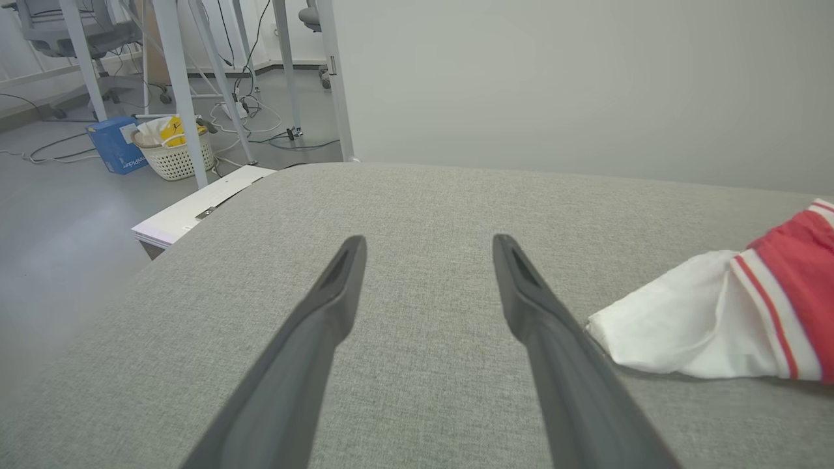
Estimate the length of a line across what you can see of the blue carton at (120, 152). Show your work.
True span ≈ 21.5 cm
Edge pixels: (109, 118), (127, 172)
Apparent span = √((127 - 109)² + (172 - 118)²) = 57 px
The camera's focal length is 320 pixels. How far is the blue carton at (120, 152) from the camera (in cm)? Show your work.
Depth = focal length · true span / apparent span = 320 · 21.5 / 57 = 120.7 cm
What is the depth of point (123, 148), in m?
1.233
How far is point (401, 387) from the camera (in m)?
0.183
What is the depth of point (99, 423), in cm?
17.4
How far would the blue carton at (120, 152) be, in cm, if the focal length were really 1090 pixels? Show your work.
Depth = focal length · true span / apparent span = 1090 · 21.5 / 57 = 411.1 cm
